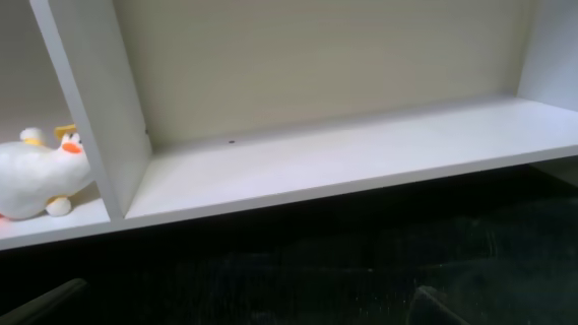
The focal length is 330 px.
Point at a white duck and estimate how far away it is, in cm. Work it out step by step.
Pixel: (29, 178)
Opposite edges: (2, 144), (14, 219)
Apparent span = √((14 - 2)² + (219 - 144)²) = 76 px
True span ≈ 7.1 cm
Depth = focal length × true span / apparent span = 330 × 7.1 / 76 = 30.8 cm
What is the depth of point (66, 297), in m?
0.08
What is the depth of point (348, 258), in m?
0.33
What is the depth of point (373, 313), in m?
0.27
